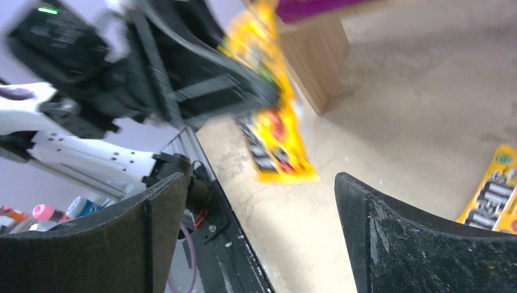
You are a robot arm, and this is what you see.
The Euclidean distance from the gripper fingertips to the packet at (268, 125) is 1.8 inches.
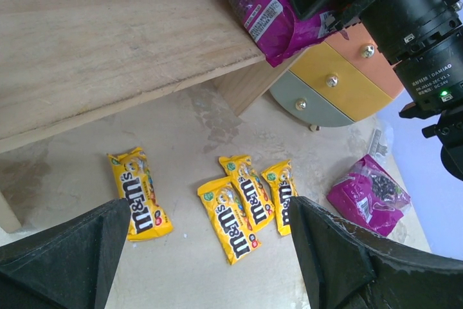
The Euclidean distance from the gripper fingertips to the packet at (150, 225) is 9.3 inches.
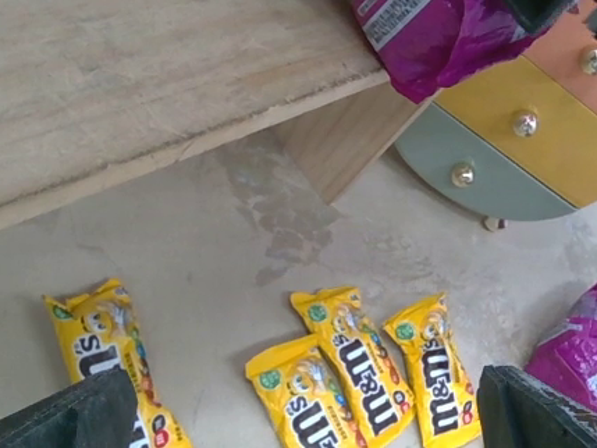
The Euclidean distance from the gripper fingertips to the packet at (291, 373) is 11.0 inches.
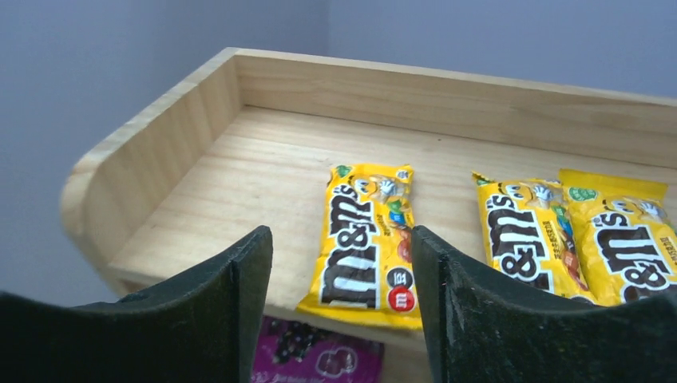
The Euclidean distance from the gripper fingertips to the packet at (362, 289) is 1.2 inches.
